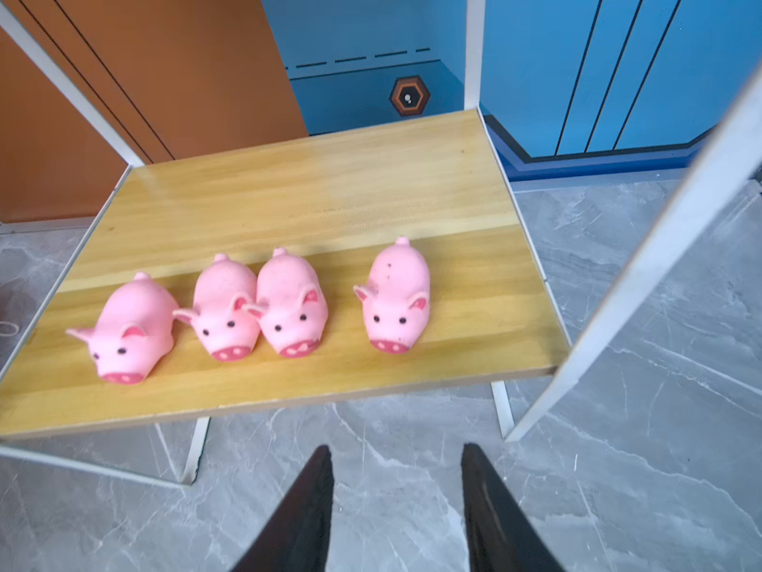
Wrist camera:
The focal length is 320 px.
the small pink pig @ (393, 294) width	0.03m
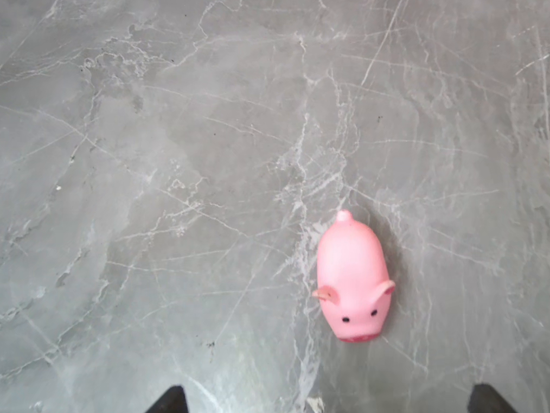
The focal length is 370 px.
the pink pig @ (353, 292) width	0.03m
